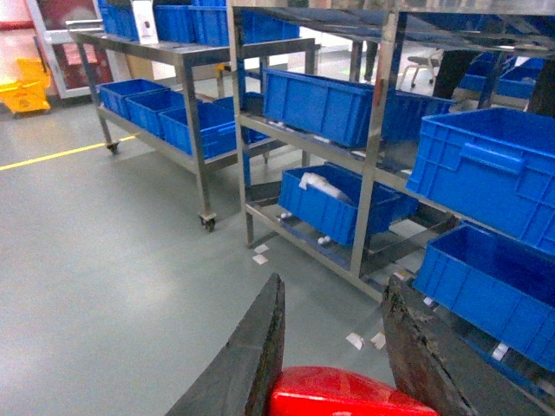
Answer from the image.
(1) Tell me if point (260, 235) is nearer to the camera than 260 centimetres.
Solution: Yes.
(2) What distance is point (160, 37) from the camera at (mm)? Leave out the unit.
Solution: 1918
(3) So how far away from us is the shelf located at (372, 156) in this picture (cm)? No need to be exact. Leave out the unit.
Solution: 95
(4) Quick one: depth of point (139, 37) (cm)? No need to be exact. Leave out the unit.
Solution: 186
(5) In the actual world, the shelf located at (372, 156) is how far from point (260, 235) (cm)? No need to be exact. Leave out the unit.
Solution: 97
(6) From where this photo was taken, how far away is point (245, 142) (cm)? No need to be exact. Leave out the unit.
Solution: 145
